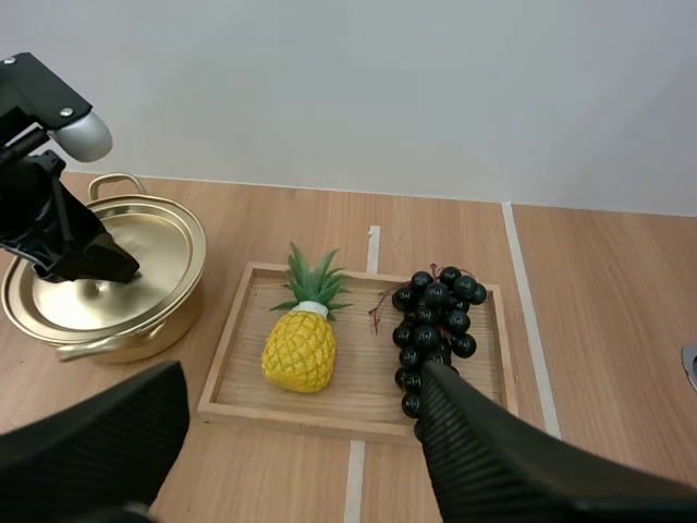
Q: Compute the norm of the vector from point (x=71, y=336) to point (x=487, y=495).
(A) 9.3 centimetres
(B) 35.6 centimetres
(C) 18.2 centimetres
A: (B) 35.6 centimetres
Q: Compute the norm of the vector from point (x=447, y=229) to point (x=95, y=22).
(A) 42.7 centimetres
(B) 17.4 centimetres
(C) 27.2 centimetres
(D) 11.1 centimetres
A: (A) 42.7 centimetres
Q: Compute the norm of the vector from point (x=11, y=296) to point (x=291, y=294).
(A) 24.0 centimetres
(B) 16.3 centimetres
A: (A) 24.0 centimetres
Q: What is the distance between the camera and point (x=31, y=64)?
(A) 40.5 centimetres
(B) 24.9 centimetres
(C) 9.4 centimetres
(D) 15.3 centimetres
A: (B) 24.9 centimetres
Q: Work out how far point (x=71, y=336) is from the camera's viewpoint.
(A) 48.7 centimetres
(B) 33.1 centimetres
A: (B) 33.1 centimetres
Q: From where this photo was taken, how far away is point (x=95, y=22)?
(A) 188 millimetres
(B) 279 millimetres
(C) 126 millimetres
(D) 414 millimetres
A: (D) 414 millimetres
